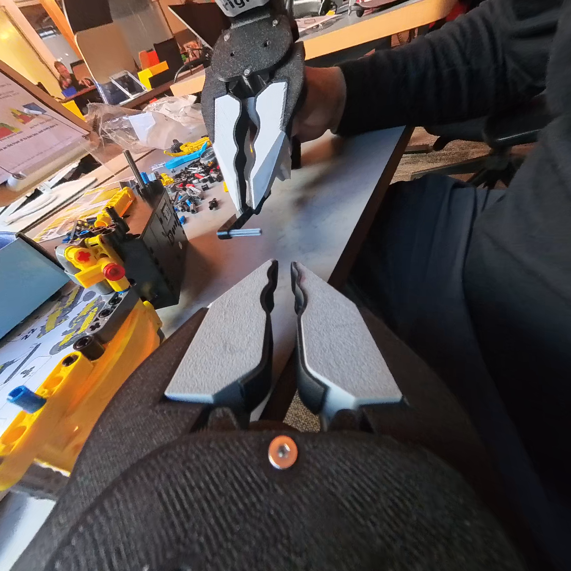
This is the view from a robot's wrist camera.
Question: If you measured straight from the spot at pixel (x=202, y=106) to the spot at pixel (x=159, y=184) with a ruler, what would you get?
A: 3.0 inches
B: 0.4 inches
C: 0.8 inches
D: 1.6 inches
Answer: A: 3.0 inches

Question: The spot at pixel (x=202, y=106) is how far from the camera?
A: 17.6 inches
B: 8.2 inches
Answer: B: 8.2 inches

Question: Could you figure out which of the spot at pixel (x=169, y=150) and the spot at pixel (x=256, y=296) is farther away?
A: the spot at pixel (x=256, y=296)
B: the spot at pixel (x=169, y=150)
Answer: B: the spot at pixel (x=169, y=150)

Question: Camera-to-spot at pixel (x=312, y=228) range?
A: 5.9 inches
B: 11.9 inches
C: 8.4 inches
Answer: C: 8.4 inches

